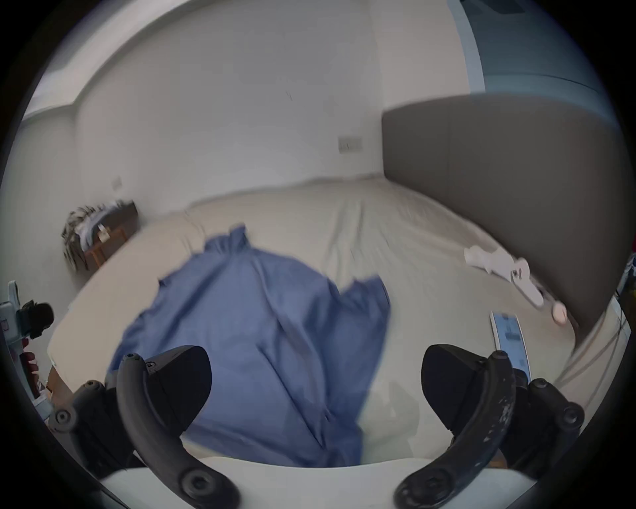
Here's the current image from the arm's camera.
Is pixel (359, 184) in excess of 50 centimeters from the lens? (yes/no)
yes
